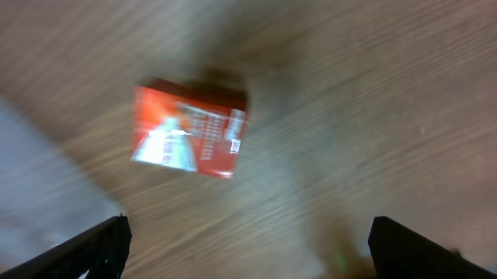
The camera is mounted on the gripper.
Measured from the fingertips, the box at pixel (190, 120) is 4.9 in away.
